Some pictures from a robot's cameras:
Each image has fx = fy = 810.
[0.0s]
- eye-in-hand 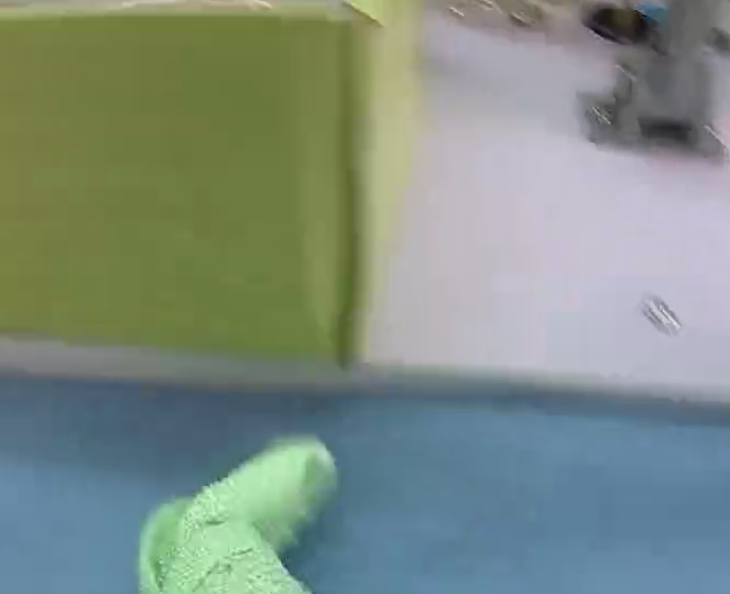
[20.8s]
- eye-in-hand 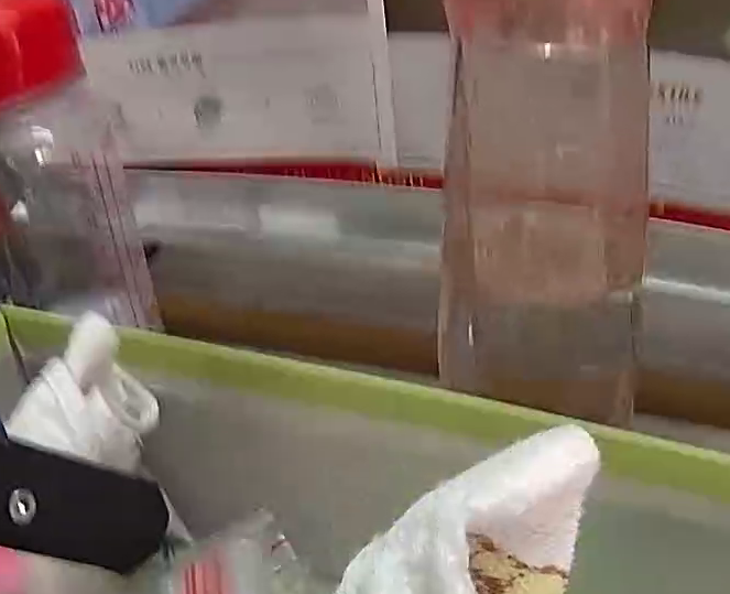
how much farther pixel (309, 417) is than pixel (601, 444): 3.6 cm.
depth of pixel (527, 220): 20.0 cm.
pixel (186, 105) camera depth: 34.0 cm.
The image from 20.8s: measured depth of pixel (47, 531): 12.4 cm.
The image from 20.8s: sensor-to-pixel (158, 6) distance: 32.0 cm.
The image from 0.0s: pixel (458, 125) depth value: 25.7 cm.
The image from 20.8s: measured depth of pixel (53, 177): 25.5 cm.
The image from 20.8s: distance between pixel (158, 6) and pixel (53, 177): 10.6 cm.
